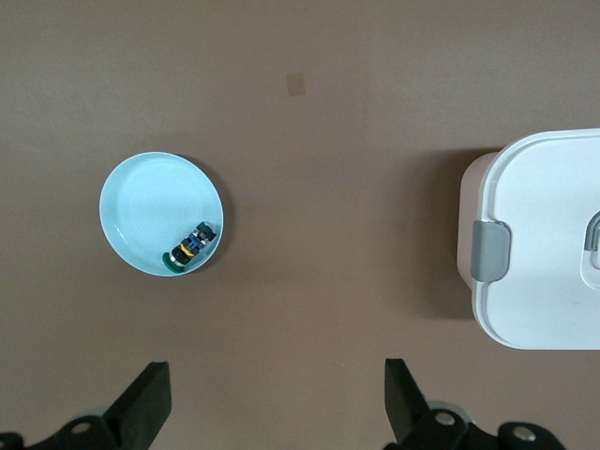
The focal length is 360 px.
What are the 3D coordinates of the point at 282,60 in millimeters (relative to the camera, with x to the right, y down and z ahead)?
(-27, -228, 489)

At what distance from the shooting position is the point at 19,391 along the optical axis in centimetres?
63.9

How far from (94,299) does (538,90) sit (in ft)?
2.391

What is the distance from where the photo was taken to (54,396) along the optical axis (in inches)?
25.07

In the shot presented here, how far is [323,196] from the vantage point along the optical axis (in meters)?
0.529

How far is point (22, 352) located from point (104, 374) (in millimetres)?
147

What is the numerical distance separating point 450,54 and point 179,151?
0.395m

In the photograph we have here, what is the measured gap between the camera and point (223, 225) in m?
0.547

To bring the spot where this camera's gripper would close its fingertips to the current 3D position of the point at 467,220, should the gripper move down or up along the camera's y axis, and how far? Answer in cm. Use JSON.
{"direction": "up", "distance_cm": 7.2}

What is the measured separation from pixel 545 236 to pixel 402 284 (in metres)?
0.220

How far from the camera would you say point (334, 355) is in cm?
58.8

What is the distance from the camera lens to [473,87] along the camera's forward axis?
48.3cm

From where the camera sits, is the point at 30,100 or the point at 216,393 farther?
the point at 216,393

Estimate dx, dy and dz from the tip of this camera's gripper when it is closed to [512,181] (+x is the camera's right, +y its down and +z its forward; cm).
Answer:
(22.0, -11.0, 19.7)

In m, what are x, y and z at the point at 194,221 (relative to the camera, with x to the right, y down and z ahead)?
(-0.163, -0.011, 0.545)

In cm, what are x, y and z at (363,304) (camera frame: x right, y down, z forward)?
(9.4, 11.7, 56.4)

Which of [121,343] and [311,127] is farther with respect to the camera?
[121,343]

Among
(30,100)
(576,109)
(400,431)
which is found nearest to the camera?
(400,431)

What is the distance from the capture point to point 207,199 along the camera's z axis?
535 mm

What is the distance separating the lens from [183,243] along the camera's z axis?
517 mm

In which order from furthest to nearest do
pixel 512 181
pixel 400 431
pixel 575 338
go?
pixel 575 338 > pixel 512 181 > pixel 400 431

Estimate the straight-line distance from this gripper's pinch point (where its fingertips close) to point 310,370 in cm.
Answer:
46.5

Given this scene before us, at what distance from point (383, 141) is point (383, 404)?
1.402ft

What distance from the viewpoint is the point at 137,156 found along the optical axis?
510mm

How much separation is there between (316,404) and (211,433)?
0.647ft

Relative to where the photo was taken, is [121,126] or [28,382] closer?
[121,126]

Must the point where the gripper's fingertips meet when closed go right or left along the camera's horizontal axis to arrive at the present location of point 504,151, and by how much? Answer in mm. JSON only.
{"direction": "right", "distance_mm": 212}
